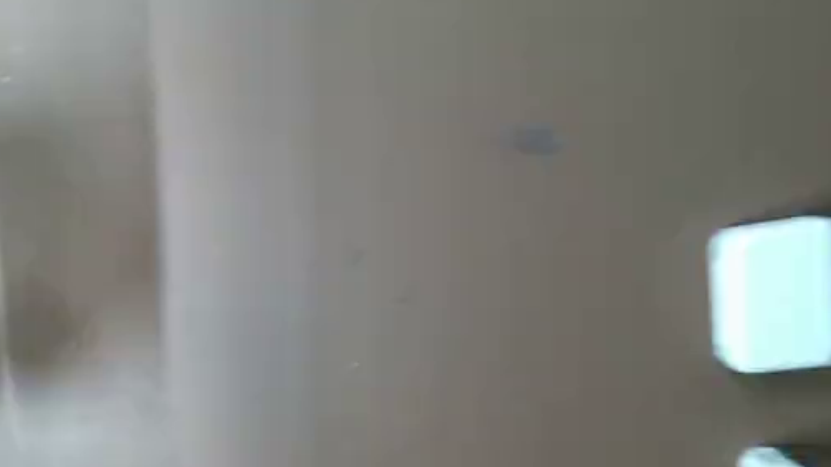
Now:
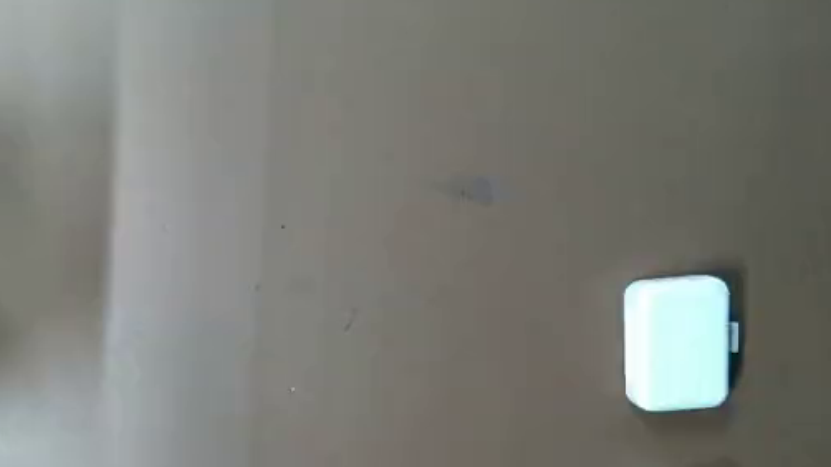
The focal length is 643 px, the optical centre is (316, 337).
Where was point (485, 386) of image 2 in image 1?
[557, 354]
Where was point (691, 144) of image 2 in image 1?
[789, 66]
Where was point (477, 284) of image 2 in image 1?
[542, 245]
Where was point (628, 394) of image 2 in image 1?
[717, 356]
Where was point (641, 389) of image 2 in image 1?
[734, 350]
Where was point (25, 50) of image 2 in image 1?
[65, 45]
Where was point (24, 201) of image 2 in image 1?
[77, 196]
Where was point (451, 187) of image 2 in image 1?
[508, 143]
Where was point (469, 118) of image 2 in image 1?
[524, 65]
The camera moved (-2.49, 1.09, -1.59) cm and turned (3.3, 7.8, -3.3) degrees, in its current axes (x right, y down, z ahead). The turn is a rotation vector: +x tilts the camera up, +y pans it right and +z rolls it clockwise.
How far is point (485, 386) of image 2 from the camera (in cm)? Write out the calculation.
In image 1: (557, 354)
Lens distortion: small
Corrected for the turn = (557, 354) rotated by (-3.3, -7.8, 3.3) degrees = (460, 401)
Shift in x = 460 - 485 = -25 px
Pixels from centre = 460 - 316 = 144 px
Depth = (focal length * move right - pixels from centre * move ahead) / shift = (643 * (-2.49) - 144 * (-1.59)) / (-25) = (-1601.07 - (-228.96)) / (-25) = -1372.11 / (-25) = 54.9 cm
